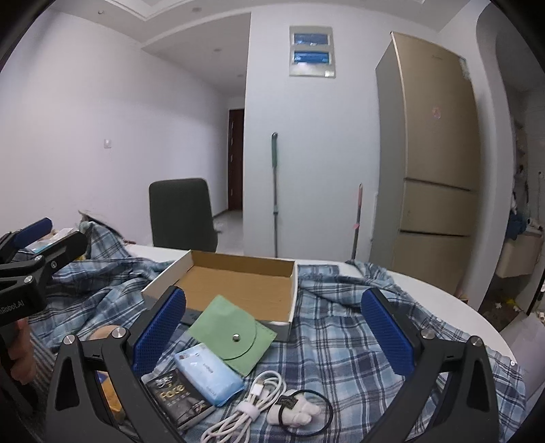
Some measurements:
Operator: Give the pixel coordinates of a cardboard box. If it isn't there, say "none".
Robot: x=239, y=286
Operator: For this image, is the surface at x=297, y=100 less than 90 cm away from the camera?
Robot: Nope.
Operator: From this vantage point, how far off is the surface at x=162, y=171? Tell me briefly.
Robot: Estimated at 225.8 cm.
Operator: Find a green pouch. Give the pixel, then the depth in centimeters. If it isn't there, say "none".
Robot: x=235, y=337, 23.2 cm
